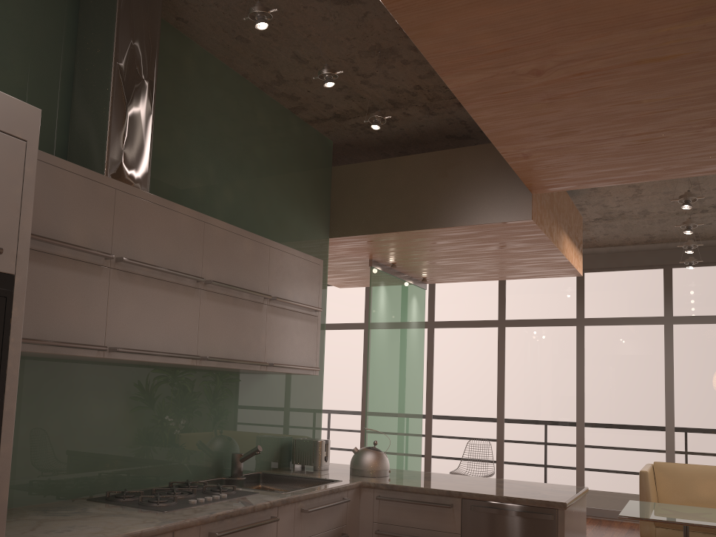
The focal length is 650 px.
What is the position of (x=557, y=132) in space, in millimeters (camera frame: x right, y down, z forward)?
(1024, -692, 3441)

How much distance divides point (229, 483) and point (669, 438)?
19.6 ft

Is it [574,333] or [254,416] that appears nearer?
[254,416]

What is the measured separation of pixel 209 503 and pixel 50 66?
6.82 ft

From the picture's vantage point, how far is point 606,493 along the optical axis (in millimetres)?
7829

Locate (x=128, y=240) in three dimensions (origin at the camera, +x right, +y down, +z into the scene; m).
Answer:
(-0.98, -0.12, 2.80)

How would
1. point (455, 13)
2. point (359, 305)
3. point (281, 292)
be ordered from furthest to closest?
1. point (359, 305)
2. point (281, 292)
3. point (455, 13)

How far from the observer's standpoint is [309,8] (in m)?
3.52

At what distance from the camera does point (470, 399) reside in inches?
348

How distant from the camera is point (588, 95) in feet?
9.92

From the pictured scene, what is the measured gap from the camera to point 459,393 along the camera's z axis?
892 cm

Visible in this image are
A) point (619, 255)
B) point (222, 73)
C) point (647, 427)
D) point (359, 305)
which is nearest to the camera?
point (222, 73)

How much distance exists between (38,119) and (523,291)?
7.47 meters

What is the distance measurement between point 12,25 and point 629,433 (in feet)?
24.8

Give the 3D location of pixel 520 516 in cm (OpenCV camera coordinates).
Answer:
(86, 132, 337)

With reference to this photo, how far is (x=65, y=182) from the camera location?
8.35 feet

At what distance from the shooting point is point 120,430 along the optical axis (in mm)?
3154

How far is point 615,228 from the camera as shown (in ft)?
24.7

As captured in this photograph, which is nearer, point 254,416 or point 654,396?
point 254,416

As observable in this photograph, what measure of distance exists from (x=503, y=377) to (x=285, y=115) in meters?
5.33

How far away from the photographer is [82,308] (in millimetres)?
2560

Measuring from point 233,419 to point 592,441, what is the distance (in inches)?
223

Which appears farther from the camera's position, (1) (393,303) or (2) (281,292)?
(1) (393,303)
